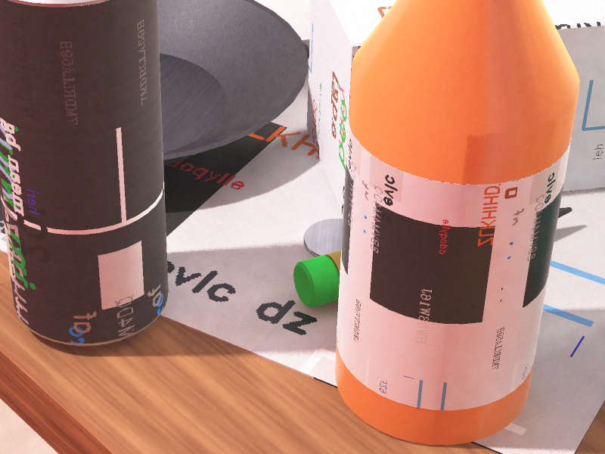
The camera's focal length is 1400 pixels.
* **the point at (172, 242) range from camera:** 51.7 centimeters
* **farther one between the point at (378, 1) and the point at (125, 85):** the point at (378, 1)
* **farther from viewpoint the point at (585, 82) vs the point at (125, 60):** the point at (585, 82)
